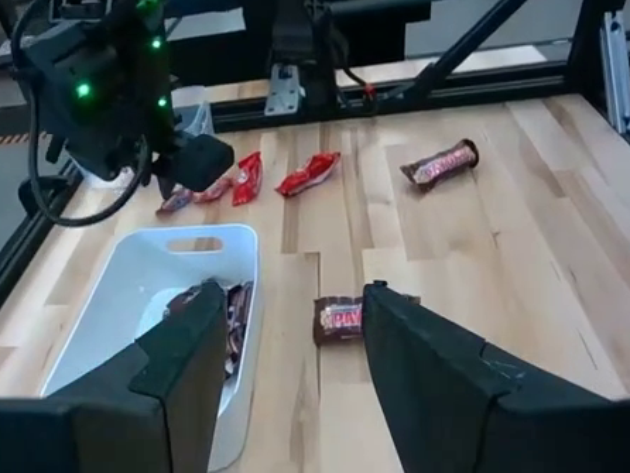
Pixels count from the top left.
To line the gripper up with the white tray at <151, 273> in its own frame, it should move 11.5 centimeters to the left and 15.2 centimeters down.
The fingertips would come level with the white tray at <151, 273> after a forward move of 32.5 centimeters.
